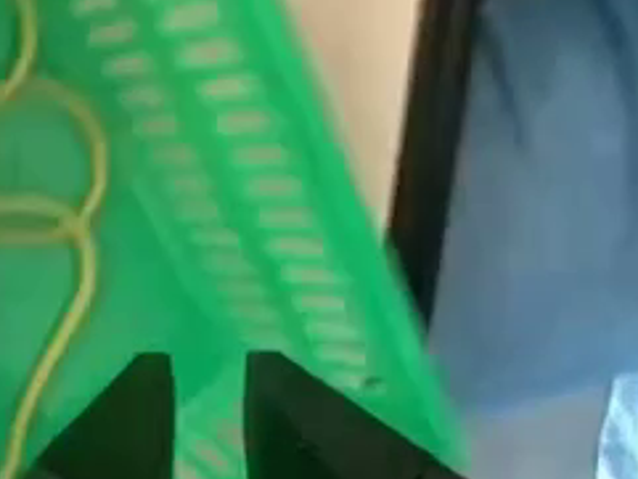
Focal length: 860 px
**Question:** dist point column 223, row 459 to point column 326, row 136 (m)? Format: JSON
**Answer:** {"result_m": 0.085}

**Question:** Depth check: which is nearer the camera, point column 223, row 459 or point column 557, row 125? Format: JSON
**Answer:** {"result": "point column 223, row 459"}

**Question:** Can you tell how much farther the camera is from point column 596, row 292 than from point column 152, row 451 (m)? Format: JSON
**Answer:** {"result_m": 0.372}

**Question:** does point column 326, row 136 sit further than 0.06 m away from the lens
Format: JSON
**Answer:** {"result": true}

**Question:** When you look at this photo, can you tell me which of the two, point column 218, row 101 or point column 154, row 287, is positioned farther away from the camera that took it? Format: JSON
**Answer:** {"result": "point column 154, row 287"}

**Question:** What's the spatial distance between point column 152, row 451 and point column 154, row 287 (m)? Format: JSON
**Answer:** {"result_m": 0.121}

